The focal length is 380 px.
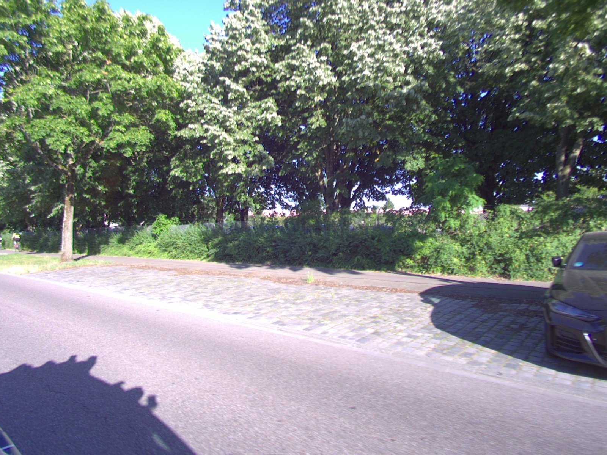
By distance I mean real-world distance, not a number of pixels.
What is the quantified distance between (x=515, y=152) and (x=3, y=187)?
3419cm

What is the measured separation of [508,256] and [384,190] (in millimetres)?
19308

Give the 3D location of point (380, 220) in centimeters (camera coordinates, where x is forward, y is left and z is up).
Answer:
(1473, -290, 26)

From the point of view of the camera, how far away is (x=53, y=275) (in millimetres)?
15655

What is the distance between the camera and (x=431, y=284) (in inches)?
407

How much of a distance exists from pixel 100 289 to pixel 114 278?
114 inches

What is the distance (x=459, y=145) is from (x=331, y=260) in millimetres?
7784

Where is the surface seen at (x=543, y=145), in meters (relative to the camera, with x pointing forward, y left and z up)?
(14.67, -8.81, 2.94)

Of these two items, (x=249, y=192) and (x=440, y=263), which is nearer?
(x=440, y=263)

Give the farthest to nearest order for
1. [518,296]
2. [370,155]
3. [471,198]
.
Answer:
1. [370,155]
2. [471,198]
3. [518,296]

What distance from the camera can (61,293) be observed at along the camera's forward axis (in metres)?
10.7

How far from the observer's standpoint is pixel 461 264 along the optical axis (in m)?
11.7

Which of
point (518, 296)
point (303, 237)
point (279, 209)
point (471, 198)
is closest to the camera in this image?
point (518, 296)

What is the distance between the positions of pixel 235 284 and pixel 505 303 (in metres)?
7.31

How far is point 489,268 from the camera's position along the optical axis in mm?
11195

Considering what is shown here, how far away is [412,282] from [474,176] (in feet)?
14.1

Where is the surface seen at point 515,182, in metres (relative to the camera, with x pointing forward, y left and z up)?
(19.17, -10.22, 2.12)

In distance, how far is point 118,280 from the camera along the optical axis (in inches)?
535

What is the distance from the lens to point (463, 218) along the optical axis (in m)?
12.8

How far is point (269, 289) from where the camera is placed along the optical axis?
10771mm

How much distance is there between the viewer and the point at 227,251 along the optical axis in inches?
693

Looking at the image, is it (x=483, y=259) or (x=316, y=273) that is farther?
(x=316, y=273)

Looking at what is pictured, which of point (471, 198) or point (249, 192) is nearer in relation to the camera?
point (471, 198)
